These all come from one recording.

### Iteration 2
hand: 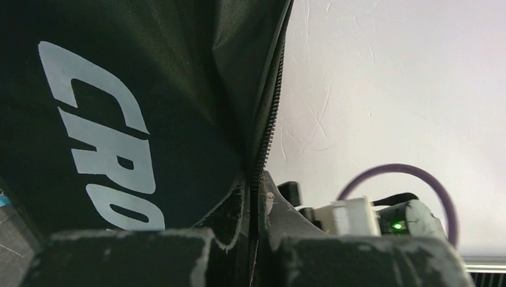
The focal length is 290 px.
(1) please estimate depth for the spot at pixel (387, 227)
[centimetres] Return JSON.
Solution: {"value_cm": 25}
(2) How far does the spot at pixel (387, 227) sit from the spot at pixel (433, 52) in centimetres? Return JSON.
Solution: {"value_cm": 54}

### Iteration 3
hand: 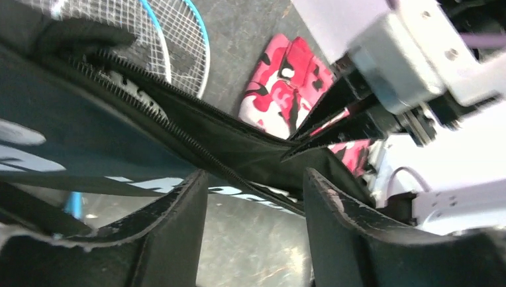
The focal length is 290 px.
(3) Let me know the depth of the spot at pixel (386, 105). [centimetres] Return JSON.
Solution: {"value_cm": 14}
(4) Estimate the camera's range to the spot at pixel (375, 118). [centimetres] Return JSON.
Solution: {"value_cm": 18}
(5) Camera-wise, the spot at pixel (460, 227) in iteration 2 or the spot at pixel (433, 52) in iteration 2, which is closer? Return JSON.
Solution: {"value": "spot at pixel (433, 52) in iteration 2"}

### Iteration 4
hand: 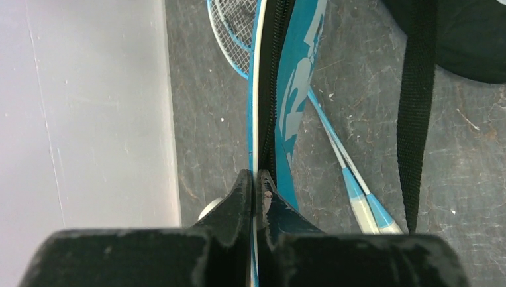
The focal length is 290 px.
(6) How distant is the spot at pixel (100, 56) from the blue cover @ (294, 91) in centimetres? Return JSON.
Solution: {"value_cm": 50}
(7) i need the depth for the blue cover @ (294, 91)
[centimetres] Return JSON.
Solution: {"value_cm": 17}
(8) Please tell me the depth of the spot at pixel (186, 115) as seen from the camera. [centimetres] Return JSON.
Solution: {"value_cm": 62}
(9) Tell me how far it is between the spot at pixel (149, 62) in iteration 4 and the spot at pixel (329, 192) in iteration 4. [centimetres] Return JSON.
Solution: {"value_cm": 46}
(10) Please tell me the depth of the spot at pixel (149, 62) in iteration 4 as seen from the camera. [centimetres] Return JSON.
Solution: {"value_cm": 62}
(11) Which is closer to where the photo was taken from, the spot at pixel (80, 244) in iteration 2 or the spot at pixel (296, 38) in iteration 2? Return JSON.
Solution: {"value": "spot at pixel (80, 244) in iteration 2"}
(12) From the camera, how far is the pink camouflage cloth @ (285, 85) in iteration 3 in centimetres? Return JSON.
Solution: {"value_cm": 52}
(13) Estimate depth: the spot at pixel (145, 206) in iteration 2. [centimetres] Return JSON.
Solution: {"value_cm": 21}
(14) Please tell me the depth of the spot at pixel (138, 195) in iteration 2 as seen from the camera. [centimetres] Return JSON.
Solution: {"value_cm": 21}
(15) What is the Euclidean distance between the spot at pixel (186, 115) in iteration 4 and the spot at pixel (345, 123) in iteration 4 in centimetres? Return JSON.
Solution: {"value_cm": 35}
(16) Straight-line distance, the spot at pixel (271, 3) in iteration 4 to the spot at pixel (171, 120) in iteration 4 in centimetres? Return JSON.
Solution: {"value_cm": 57}
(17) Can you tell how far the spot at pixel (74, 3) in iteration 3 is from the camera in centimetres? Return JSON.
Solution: {"value_cm": 34}
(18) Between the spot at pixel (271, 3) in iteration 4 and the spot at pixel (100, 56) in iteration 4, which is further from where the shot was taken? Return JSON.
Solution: {"value": "spot at pixel (100, 56) in iteration 4"}
